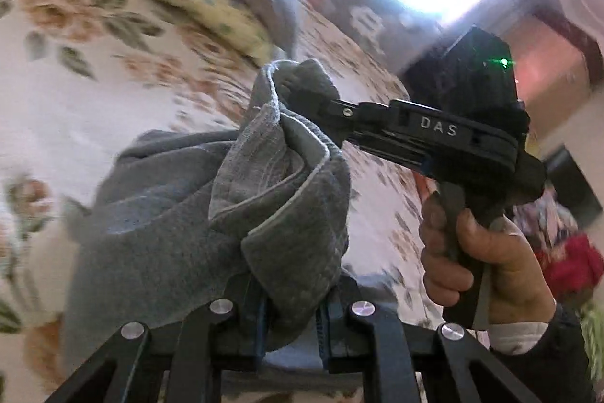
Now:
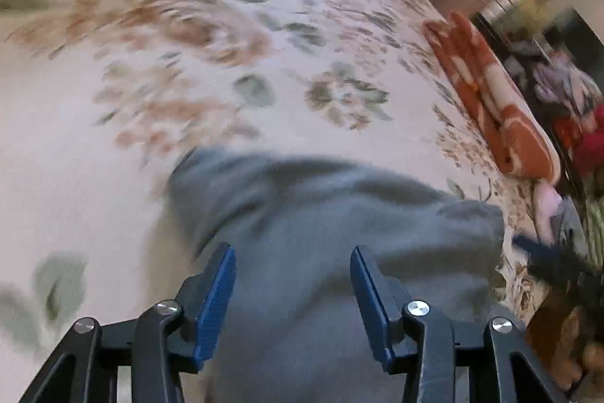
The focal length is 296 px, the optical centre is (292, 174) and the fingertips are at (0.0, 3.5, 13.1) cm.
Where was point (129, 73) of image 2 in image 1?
[192, 121]
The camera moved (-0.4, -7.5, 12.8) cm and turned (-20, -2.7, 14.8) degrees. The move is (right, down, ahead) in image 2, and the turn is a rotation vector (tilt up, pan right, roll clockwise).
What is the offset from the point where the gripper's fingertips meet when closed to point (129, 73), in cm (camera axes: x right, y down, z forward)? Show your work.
Same point in image 1: (192, 121)
Lens distortion: too large to triangulate
Estimated depth ≈ 22.9 cm
Right of the camera ≈ -14.9 cm
Down from the camera ≈ -9.2 cm
From the fingertips = (right, down, depth) - fingertips = (-14.9, -9.2, 22.9) - (0.0, 3.5, 13.1) = (-14.9, -12.7, 9.8) cm
Is that point where the fingertips would close? no
